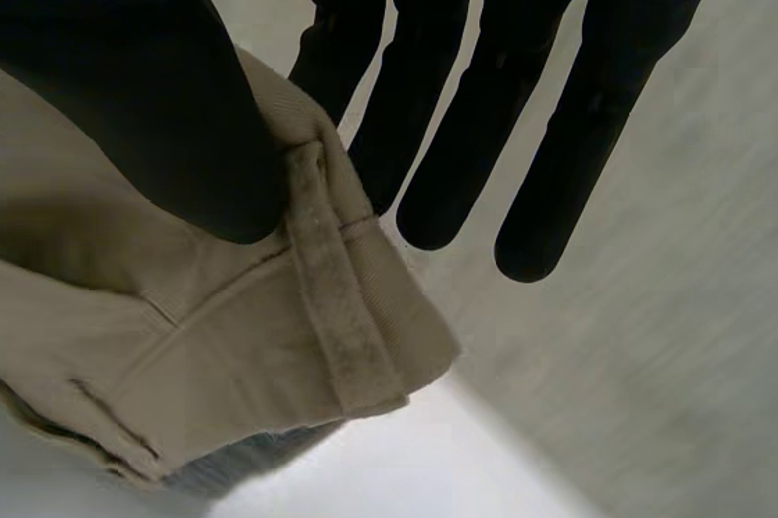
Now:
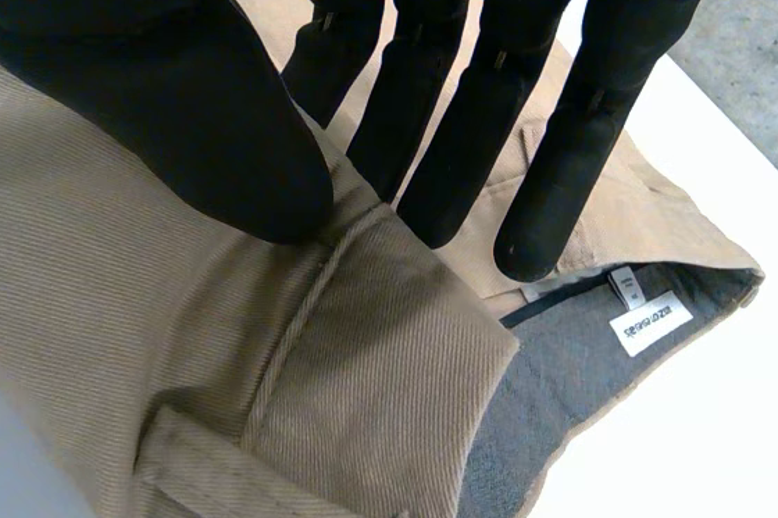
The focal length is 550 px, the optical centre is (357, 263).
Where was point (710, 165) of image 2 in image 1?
[438, 489]
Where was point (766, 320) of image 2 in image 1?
out of view
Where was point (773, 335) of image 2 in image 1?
out of view
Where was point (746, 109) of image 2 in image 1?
[495, 408]
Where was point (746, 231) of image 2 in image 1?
out of view
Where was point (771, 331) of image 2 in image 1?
out of view
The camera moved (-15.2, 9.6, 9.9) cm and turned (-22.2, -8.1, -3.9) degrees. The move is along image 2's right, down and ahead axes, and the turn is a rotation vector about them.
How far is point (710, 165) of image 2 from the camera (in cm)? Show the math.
Match in image 1: (438, 489)
Lens distortion: small
Without the rotation = (438, 489) rotated by (22.2, 8.1, 3.9) degrees = (503, 274)
Disparity in x = 503 - 710 = -207 px
Pixels from centre = 503 - 357 = 146 px
Depth = (focal length × move right - pixels from centre × move ahead) / disparity = (550 × (-15.2) - 146 × 9.9) / (-207) = (-8360 - 1445.4) / (-207) = -9805.4 / (-207) = 47.4 cm
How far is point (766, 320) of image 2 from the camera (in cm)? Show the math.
Match in image 1: out of view, so can't triangulate
Depth by eye ≈ 33.0 cm
